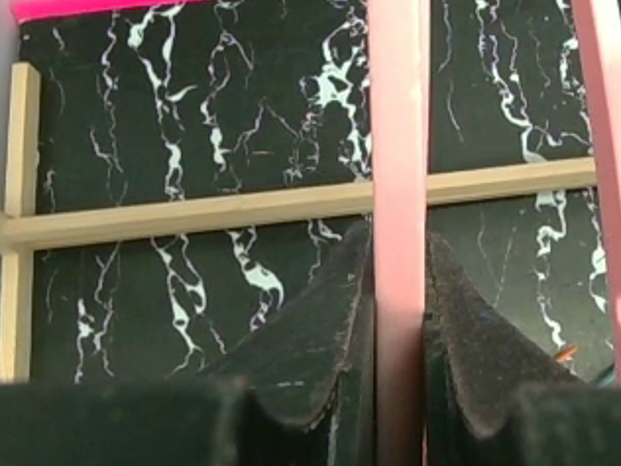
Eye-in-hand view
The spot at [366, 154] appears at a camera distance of 58.2 centimetres.
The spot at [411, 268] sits 10.5 centimetres from the camera.
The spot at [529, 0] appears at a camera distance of 59.5 centimetres.
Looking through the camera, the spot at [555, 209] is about 55.6 centimetres away.
